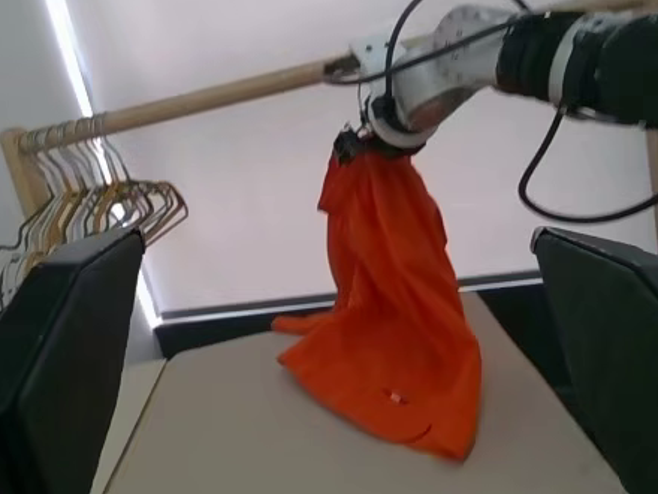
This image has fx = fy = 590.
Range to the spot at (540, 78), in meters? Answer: Approx. 0.397 m
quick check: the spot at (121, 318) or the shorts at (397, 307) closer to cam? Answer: The spot at (121, 318)
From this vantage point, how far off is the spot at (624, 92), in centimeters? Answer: Approx. 35.2 cm
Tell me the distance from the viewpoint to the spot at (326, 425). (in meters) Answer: Approx. 0.529 m
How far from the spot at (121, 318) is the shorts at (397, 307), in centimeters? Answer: Approx. 52.8 cm
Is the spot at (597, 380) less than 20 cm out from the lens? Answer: Yes
